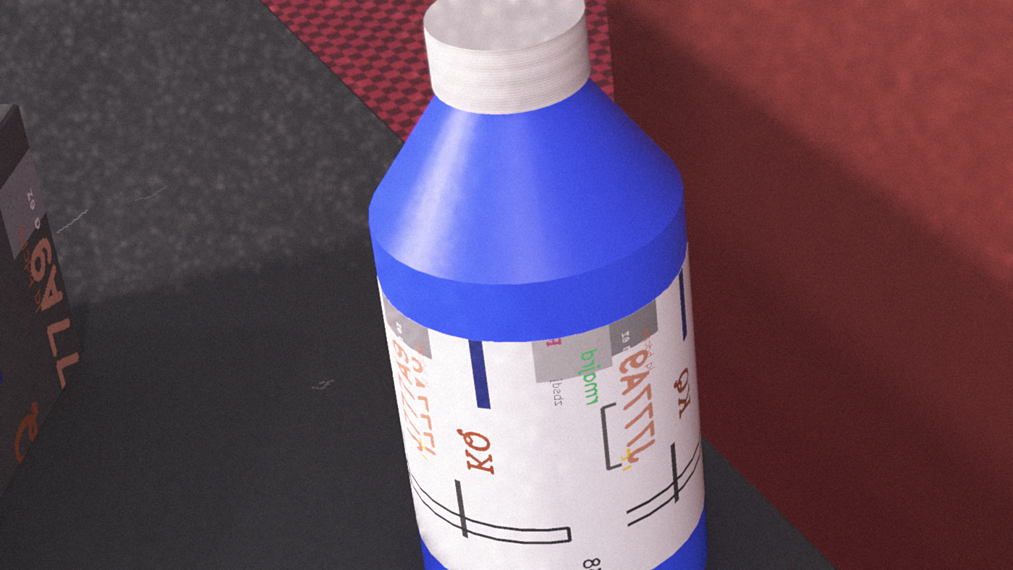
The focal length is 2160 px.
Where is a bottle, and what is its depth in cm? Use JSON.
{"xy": [539, 308], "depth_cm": 39.8}
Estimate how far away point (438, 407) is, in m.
0.420
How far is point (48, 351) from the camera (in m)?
0.533
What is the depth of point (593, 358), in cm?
40.6
